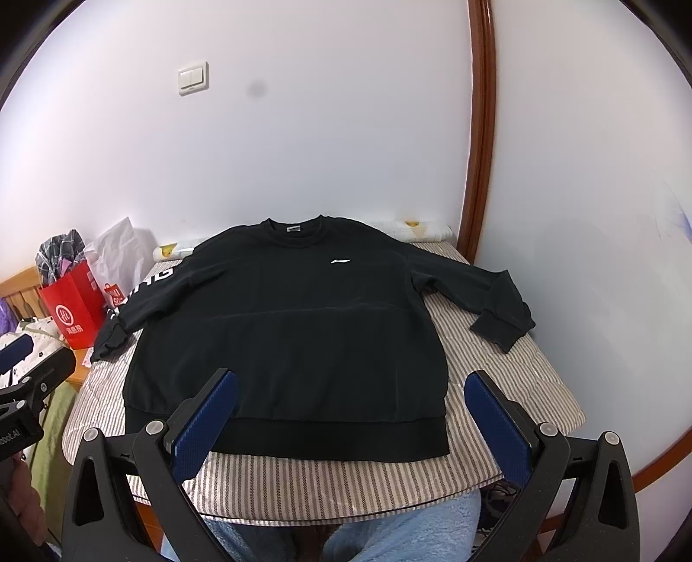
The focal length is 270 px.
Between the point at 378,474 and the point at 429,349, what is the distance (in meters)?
0.186

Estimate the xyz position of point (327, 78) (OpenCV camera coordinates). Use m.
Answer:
(-0.062, -0.544, 0.516)

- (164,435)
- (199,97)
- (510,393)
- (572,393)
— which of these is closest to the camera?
(164,435)

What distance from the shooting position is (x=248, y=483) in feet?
0.773

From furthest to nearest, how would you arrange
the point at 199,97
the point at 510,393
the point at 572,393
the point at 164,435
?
the point at 199,97
the point at 572,393
the point at 510,393
the point at 164,435

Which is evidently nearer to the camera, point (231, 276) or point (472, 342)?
point (472, 342)

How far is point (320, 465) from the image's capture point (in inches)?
10.39

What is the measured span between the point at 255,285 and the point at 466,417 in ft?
1.551

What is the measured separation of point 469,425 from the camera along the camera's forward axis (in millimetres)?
299

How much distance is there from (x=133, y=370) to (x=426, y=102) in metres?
0.901

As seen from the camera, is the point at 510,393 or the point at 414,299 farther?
the point at 414,299

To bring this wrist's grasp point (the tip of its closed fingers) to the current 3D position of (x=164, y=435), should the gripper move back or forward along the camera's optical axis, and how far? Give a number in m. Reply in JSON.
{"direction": "back", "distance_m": 0.069}

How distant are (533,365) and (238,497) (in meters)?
0.476

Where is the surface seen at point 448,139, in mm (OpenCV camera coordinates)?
(278, -443, 642)

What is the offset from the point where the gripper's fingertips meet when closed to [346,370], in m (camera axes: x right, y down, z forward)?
(-0.009, 0.071, 0.237)

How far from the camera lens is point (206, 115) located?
51.1 cm

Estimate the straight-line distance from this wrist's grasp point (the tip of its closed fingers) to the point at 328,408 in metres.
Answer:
0.222

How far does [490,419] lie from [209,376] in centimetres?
38.6

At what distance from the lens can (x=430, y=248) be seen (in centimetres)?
71.7

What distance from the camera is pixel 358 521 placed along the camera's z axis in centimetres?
21.4

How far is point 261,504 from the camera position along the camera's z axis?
0.215 meters

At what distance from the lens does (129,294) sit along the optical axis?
529 millimetres

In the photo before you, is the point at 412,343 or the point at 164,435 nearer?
the point at 164,435

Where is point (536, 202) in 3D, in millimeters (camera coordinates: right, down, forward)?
(434, -215, 497)

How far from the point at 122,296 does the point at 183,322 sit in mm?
407

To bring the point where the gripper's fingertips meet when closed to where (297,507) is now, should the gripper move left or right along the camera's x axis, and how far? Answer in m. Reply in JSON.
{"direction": "left", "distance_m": 0.060}

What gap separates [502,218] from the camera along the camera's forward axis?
638 millimetres
